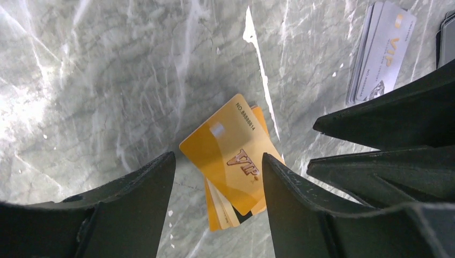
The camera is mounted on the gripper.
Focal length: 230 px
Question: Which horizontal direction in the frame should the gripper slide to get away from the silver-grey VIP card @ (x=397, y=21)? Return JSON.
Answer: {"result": "left"}

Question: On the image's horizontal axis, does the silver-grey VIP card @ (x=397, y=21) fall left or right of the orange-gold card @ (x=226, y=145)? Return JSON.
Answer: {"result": "right"}

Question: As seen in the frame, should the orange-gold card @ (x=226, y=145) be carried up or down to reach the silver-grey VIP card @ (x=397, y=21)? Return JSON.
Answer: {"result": "up"}

